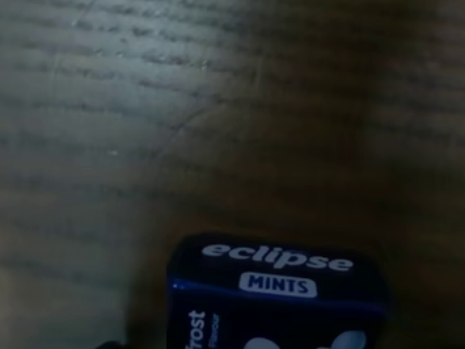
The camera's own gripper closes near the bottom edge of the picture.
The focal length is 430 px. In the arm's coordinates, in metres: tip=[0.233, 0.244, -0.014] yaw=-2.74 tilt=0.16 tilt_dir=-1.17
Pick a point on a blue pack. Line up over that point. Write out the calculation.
Blue pack: pixel (275, 306)
Going straight down, the gripper lands at: (291, 345)
Gap right in the image ~ -0.003 m
Gap up in the image ~ 0.023 m
Image right, in the arm's axes = (cos(yaw), sin(yaw)) = (cos(-2.74), sin(-2.74)) = (-0.920, -0.391)
Image up, in the arm's axes = (-sin(yaw), cos(yaw)) = (0.391, -0.920)
Move = gap right * image right + gap up * image up = -0.003 * (-0.920, -0.391) + 0.023 * (0.391, -0.920) = (0.012, -0.020) m
New position = tip + move = (0.233, 0.244) + (0.012, -0.020) = (0.245, 0.224) m
Length of the move = sqrt(0.012**2 + (-0.020)**2) = 0.023 m
Lined up before the move (within 0.02 m)? 0.023 >= 0.02, so no
